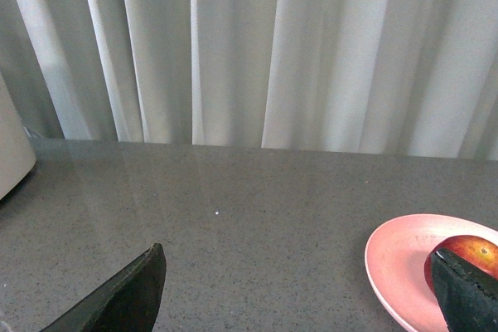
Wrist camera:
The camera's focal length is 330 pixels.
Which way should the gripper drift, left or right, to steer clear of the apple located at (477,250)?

Left

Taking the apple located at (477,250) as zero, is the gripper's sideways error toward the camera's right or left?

Left

